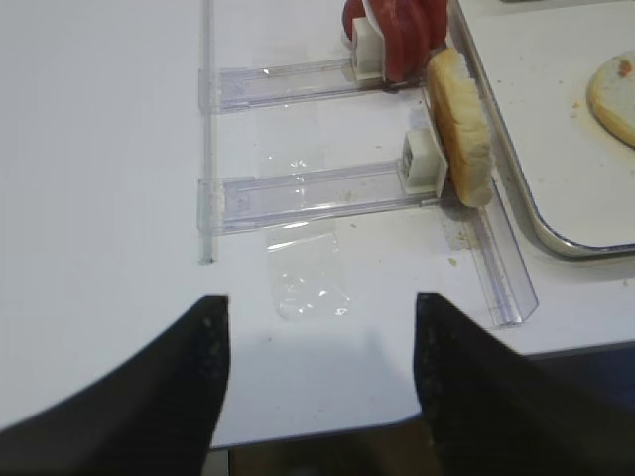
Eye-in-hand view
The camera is 269 millimeters above the work surface.
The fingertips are 150 millimeters off the work surface.
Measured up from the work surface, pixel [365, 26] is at 44 millimeters.
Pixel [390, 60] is 32 millimeters above the work surface.
